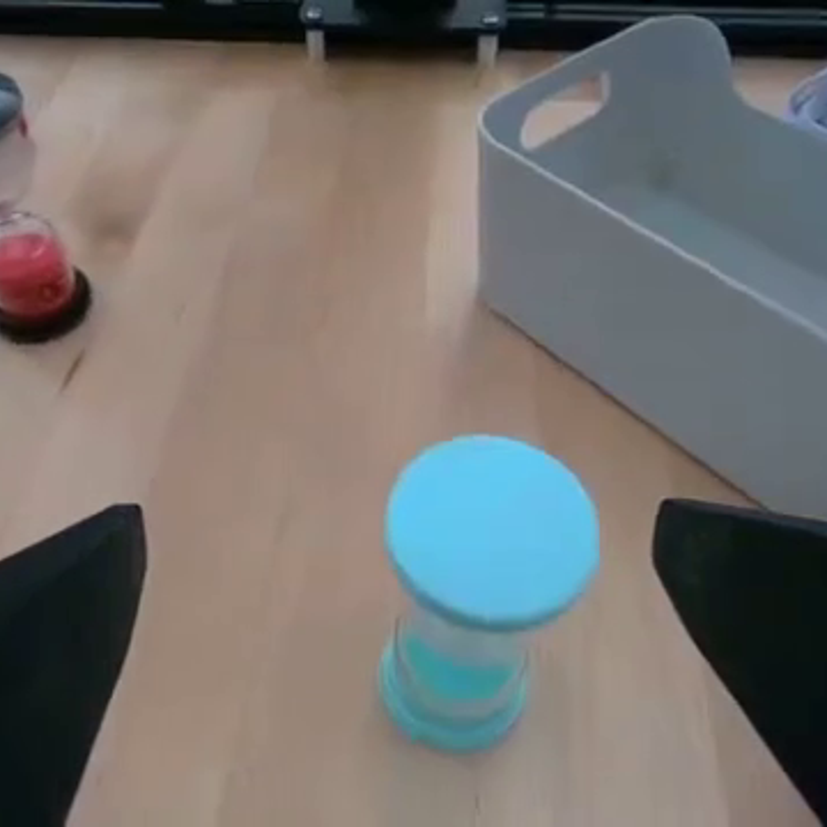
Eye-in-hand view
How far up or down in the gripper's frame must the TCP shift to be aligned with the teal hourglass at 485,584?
0.027 metres down
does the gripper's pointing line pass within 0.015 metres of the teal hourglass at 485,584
Nope
